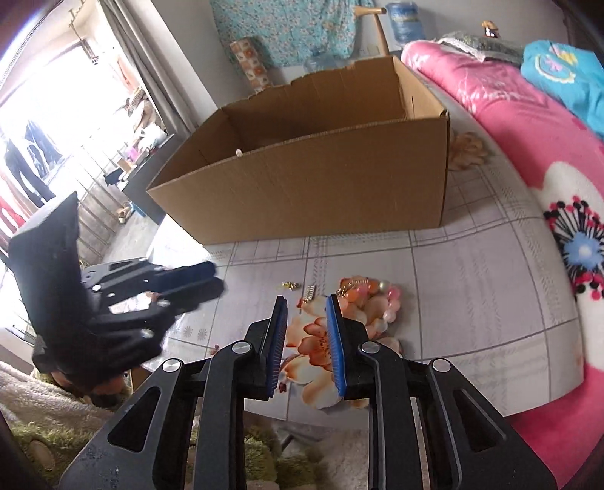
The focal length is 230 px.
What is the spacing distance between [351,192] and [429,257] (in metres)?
0.09

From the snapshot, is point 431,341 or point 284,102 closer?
point 431,341

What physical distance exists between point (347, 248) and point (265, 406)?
0.16 meters

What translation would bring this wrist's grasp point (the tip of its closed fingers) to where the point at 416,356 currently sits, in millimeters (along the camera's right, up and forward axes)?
(78, -42, 13)

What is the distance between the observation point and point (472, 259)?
0.515ft

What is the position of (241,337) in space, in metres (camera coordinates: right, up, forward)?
(-0.063, -0.085, 0.204)

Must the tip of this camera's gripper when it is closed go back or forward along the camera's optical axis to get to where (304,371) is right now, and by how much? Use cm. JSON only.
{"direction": "forward", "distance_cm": 3.7}

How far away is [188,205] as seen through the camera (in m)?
0.22

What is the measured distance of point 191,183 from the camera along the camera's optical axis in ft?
0.63

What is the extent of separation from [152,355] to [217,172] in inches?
5.76

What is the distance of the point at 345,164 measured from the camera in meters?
0.15

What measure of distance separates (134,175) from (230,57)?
4.553ft

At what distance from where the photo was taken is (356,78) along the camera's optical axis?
0.26 m

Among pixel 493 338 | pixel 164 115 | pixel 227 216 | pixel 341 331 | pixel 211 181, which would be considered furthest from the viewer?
pixel 164 115

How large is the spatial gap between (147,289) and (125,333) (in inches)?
2.07

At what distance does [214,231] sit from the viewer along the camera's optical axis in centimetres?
26.3

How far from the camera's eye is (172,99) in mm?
1351

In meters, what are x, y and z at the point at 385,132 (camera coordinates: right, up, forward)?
(0.047, 0.070, 0.123)

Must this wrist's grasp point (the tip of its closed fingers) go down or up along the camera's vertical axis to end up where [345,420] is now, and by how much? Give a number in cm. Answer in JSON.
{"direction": "down", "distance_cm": 8.9}

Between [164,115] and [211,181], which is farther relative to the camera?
[164,115]

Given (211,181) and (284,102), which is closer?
(211,181)

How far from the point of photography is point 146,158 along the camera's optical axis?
4.120ft

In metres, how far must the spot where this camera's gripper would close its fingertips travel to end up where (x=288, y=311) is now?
0.08

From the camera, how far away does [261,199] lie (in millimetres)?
200

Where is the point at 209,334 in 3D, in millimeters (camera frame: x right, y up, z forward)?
(-104, -91, 218)

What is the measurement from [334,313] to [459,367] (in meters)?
0.11

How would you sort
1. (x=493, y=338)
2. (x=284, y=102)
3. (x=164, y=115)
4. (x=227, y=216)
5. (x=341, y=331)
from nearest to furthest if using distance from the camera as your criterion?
(x=341, y=331), (x=493, y=338), (x=227, y=216), (x=284, y=102), (x=164, y=115)
